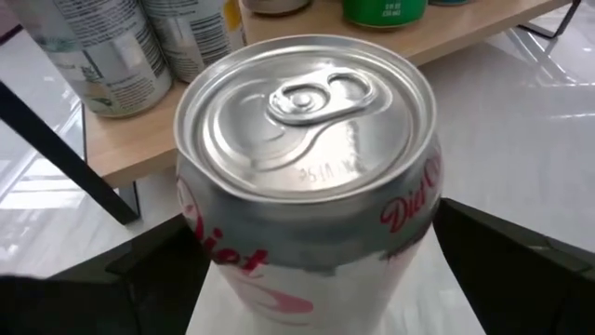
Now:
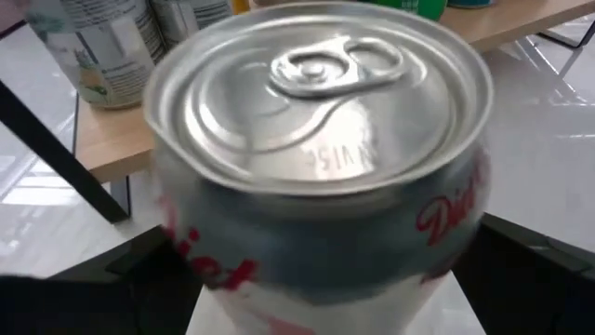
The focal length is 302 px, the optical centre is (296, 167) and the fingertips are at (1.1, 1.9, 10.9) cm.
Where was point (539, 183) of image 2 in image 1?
[524, 166]
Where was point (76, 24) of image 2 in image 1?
[83, 43]
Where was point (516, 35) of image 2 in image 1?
[497, 30]
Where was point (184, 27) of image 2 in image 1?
[181, 39]
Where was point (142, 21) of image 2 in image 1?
[142, 36]
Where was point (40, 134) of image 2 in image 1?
[53, 143]
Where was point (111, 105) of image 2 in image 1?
[115, 115]
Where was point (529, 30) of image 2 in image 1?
[510, 23]
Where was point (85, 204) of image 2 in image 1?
[99, 207]
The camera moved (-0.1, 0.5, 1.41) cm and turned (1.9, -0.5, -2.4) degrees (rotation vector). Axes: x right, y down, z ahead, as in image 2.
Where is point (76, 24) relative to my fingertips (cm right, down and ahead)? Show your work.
In image 1: (83, 43)
Lens distortion: small
Without the rotation = (83, 43) rotated by (-1.9, 0.5, 2.4) degrees = (95, 47)
Parallax in y = 47 - 24 = 23 px
Pixels from centre = 47 - 167 = -120 px
Depth = (focal length * move down - pixels from centre * move ahead) / parallax = (302 * 0.5 - (-120) * 1.41) / 23 = (151 - (-169.2)) / 23 = 320.2 / 23 = 13.9 cm
Right of the camera ~ -10.3 cm
Down from the camera ~ -6.7 cm
Offset = (right, down, depth) - fingertips = (-10.3, -6.7, 13.9) - (1.1, 1.9, 10.9) = (-11.4, -8.6, 3.0) cm
Between the fingers? no
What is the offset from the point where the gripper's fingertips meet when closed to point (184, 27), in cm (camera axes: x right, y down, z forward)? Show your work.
In image 1: (181, 39)
Lens distortion: small
Without the rotation = (181, 39) rotated by (-1.9, 0.5, 2.4) degrees = (191, 46)
Parallax in y = 46 - 27 = 19 px
Pixels from centre = 46 - 167 = -121 px
Depth = (focal length * move down - pixels from centre * move ahead) / parallax = (302 * 0.5 - (-121) * 1.41) / 19 = (151 - (-170.61)) / 19 = 321.61 / 19 = 16.9 cm
Right of the camera = (x - centre x) * depth / focal length = (184 - 296) * 16.9 / 302 = -6.3 cm
Down from the camera = (y - centre y) * depth / focal length = (27 - 167) * 16.9 / 302 = -7.8 cm
Offset = (right, down, depth) - fingertips = (-6.3, -7.8, 16.9) - (1.1, 1.9, 10.9) = (-7.4, -9.7, 6.0) cm
Between the fingers? no
